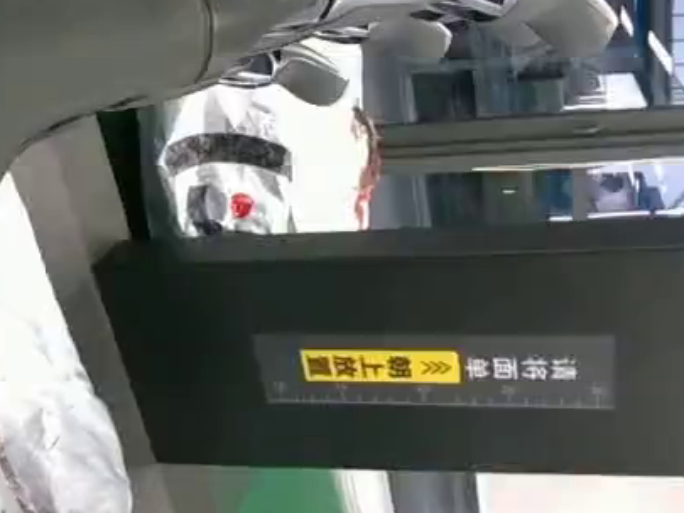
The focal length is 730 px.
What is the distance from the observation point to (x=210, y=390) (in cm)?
42.1

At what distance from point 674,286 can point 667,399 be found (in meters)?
0.062

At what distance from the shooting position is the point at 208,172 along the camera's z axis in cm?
46.6

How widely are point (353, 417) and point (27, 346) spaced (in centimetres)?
16.5

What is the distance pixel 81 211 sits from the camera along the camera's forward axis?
0.403 metres

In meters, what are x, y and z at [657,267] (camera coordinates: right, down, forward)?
(0.148, 0.005, 0.322)

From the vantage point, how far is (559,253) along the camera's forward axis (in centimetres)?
33.3

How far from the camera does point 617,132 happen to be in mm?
1761

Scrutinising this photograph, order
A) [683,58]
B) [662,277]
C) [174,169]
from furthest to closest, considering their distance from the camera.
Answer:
[683,58], [174,169], [662,277]

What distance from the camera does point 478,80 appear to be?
1.909 m

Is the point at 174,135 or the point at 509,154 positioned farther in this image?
the point at 509,154

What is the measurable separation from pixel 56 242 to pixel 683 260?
0.308 m

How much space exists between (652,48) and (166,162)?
1.618 m

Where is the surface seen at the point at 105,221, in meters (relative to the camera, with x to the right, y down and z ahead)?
(-0.129, -0.020, 0.420)

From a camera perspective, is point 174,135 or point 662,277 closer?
point 662,277

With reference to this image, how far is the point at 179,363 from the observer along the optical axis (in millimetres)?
420

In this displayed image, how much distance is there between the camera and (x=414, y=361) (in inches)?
14.86

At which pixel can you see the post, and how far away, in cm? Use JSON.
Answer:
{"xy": [554, 355], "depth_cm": 35.4}
